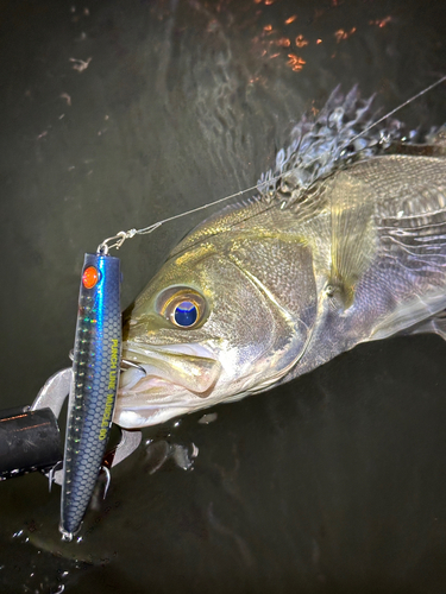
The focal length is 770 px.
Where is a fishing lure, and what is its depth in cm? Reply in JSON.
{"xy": [90, 384], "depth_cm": 21.6}
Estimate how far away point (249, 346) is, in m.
0.247
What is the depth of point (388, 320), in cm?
28.5
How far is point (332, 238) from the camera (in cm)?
26.9
